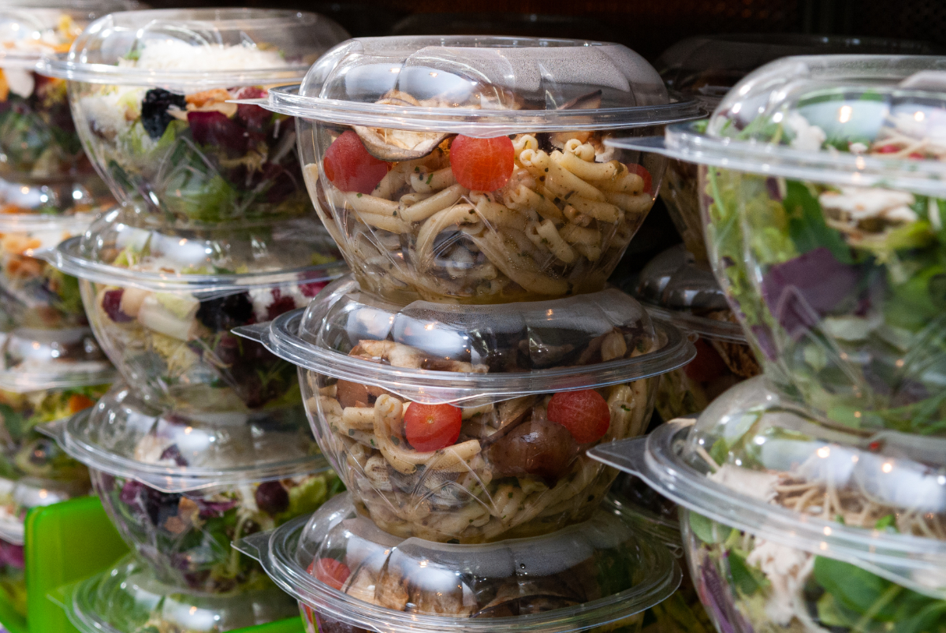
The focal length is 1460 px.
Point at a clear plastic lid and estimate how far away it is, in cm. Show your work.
Position in the image: (474, 345)
Endpoints: (236, 330), (690, 349)
Apparent size = sqrt((690 - 236)**2 + (349 - 330)**2) = 454 px
Real size ~ 19.0 cm
Distance from the camera = focal length * real size / apparent size = 1460 * 19.0 / 454 = 61.1 cm
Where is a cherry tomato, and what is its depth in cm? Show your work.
Position in the image: (482, 161)
Endpoints: (450, 160), (515, 164)
Apparent size = sqrt((515 - 450)**2 + (164 - 160)**2) = 65 px
Real size ~ 2.5 cm
Distance from the camera = focal length * real size / apparent size = 1460 * 2.5 / 65 = 56.2 cm
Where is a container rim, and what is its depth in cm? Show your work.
Position in the image: (470, 116)
Endpoints: (236, 100), (701, 116)
Apparent size = sqrt((701 - 236)**2 + (116 - 100)**2) = 465 px
Real size ~ 18.6 cm
Distance from the camera = focal length * real size / apparent size = 1460 * 18.6 / 465 = 58.4 cm
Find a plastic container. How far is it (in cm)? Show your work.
Position in the image: (476, 406)
Endpoints: (306, 402), (649, 406)
Apparent size = sqrt((649 - 306)**2 + (406 - 402)**2) = 343 px
Real size ~ 14.4 cm
Distance from the camera = focal length * real size / apparent size = 1460 * 14.4 / 343 = 61.3 cm
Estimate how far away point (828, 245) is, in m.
0.48
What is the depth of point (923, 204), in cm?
46.2
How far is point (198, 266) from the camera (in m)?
0.77
